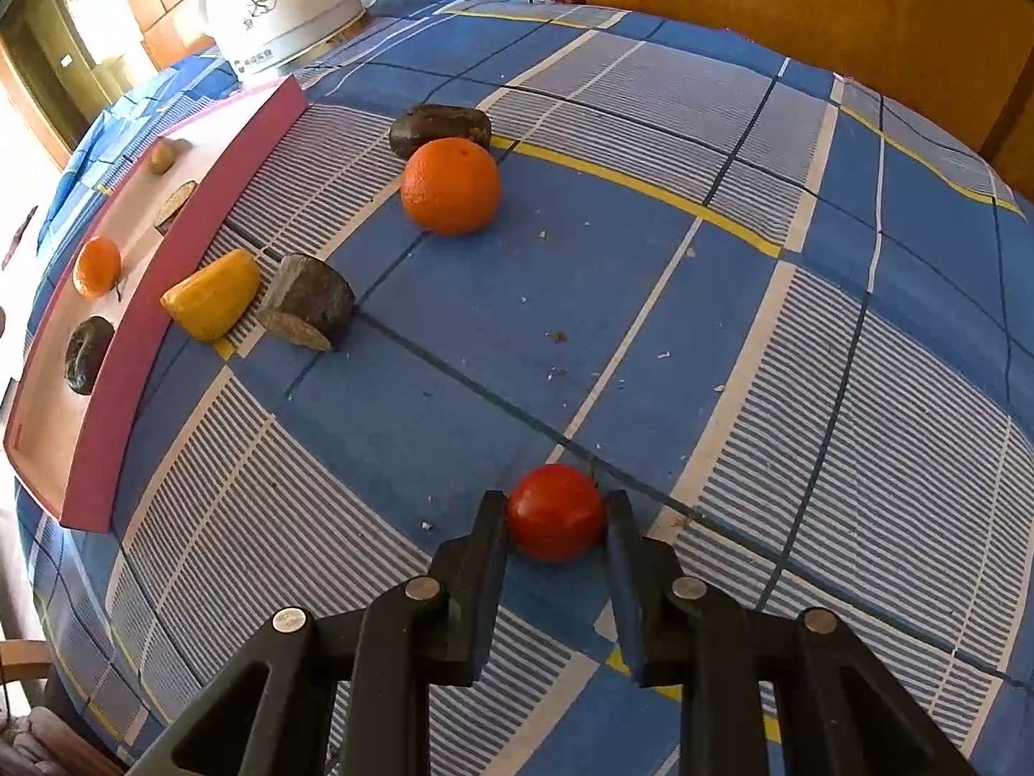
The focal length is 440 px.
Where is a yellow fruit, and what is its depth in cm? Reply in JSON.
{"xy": [212, 294], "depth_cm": 14.4}
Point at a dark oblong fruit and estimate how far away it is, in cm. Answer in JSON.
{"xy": [439, 128], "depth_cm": 16.5}
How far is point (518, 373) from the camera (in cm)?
14.6
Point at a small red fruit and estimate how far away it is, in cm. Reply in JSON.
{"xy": [556, 511], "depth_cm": 10.8}
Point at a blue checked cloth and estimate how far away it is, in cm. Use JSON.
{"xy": [852, 287], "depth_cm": 15.0}
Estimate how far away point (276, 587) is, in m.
0.117
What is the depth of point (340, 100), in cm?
22.9
